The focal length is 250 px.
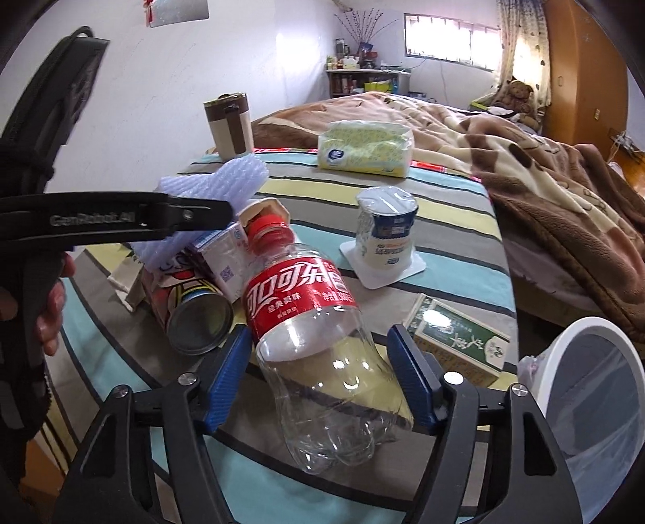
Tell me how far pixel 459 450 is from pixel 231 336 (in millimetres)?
95

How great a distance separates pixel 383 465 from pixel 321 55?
257.5 cm

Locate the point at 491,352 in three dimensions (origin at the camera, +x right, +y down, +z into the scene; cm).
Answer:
(9.9, 4.8, 10.9)

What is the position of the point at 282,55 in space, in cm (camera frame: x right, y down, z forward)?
(-25.3, -157.8, 133.4)

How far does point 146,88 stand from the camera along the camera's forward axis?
73.4 cm

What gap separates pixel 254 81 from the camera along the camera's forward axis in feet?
4.16

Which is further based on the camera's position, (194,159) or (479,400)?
(194,159)

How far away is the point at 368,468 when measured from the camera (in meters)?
0.10

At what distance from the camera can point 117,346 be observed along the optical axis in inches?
6.32

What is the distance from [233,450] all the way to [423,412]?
0.366ft

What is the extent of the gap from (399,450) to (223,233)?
0.563 feet

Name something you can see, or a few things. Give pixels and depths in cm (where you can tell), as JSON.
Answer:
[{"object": "striped blanket", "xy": [451, 201], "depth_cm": 27.4}, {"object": "white bin", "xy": [596, 407]}, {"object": "empty cola bottle", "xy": [318, 342], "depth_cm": 9.8}]

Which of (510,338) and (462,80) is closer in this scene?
(510,338)

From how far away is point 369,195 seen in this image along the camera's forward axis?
0.582 feet

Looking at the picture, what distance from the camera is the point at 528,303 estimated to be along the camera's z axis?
1.199 ft

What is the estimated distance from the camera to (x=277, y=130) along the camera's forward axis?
597 mm

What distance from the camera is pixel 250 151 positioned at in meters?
0.43

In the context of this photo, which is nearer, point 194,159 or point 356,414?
point 356,414
